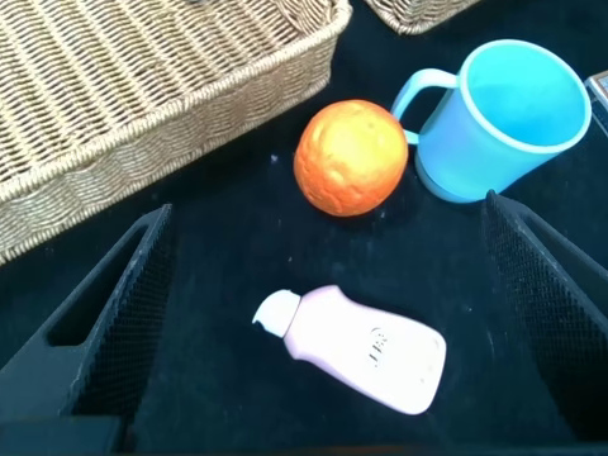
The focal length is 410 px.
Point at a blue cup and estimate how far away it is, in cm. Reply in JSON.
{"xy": [511, 118], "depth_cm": 28.8}
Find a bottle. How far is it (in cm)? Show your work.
Position in the image: (378, 350)
Edge pixels: (268, 297), (438, 382)
Size in the image = sqrt((438 - 268)**2 + (382 - 297)**2) = 190 px
Actual size ~ 11.3 cm
Distance from the camera = focal length * actual size / size in the image = 410 * 11.3 / 190 = 24.4 cm
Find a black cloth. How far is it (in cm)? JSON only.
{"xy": [234, 398], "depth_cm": 25.1}
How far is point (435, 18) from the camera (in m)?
0.366
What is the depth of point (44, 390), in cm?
6.6
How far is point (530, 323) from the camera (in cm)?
9.4
